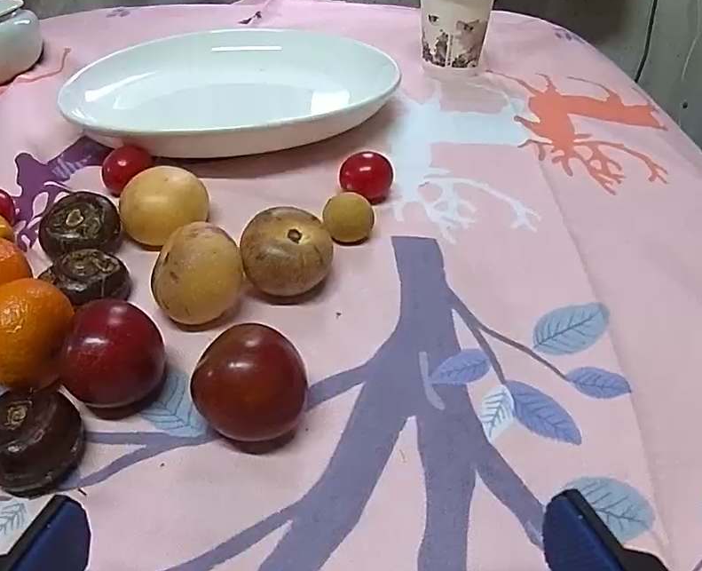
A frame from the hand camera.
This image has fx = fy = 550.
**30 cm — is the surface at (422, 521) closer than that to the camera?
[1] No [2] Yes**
2

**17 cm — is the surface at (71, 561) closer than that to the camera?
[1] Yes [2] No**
1

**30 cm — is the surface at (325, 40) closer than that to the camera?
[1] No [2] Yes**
1

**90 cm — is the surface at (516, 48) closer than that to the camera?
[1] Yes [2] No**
1

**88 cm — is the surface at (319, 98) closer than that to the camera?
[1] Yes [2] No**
1

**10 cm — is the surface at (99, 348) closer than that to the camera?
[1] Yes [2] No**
2

